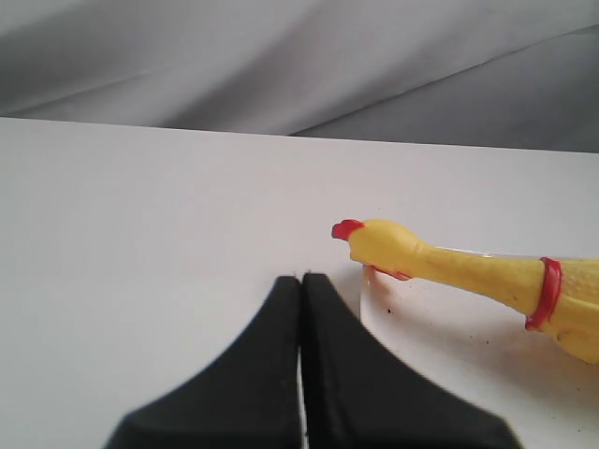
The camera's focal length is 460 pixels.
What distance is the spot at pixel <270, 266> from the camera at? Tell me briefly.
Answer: Close to 0.412 m.
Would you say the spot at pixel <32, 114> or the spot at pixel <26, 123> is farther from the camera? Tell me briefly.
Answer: That would be the spot at pixel <32, 114>.
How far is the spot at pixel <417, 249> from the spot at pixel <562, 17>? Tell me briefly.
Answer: Somewhere around 0.575 m.
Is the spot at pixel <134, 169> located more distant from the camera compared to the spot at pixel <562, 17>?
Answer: No.
